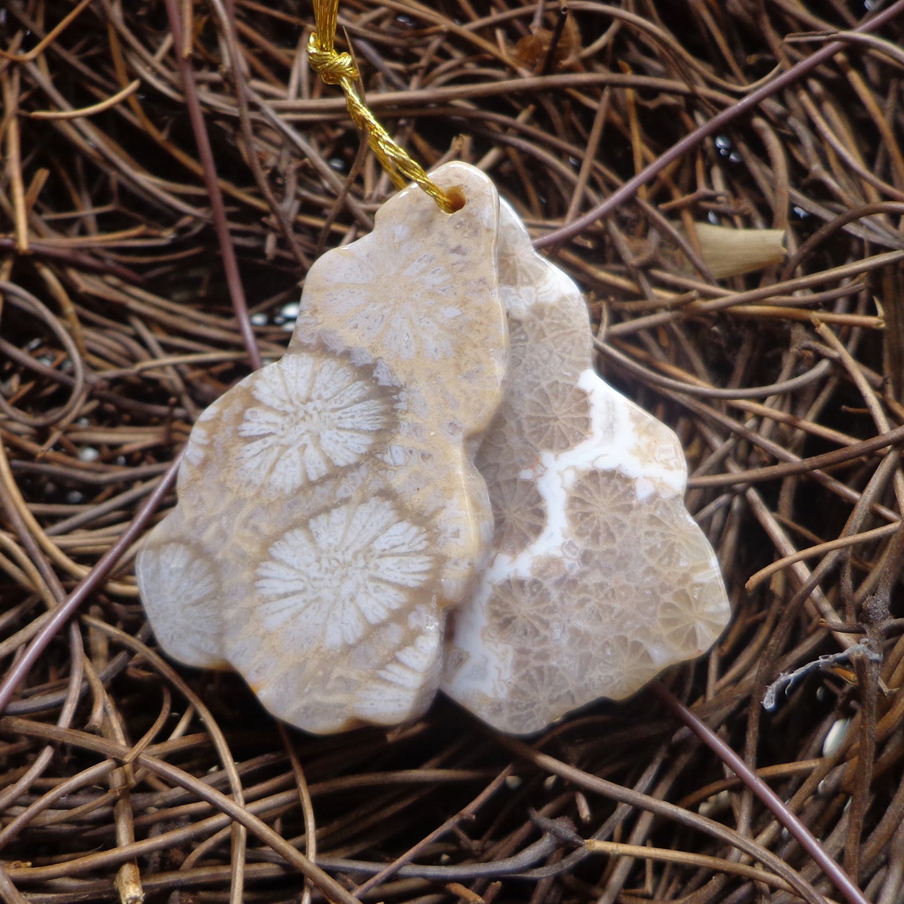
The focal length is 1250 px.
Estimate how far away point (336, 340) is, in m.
0.087
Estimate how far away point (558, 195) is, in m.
0.104
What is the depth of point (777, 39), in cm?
9.8
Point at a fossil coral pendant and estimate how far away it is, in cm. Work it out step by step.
Location: (412, 507)
Opposite edges: (141, 579), (665, 430)
Size in pixels = √((665 − 141)² + (579 − 430)²) = 545 px
Real size ≈ 3.7 cm
Depth = focal length × real size ÷ size in pixels = 1250 × 3.7 ÷ 545 = 8.5 cm
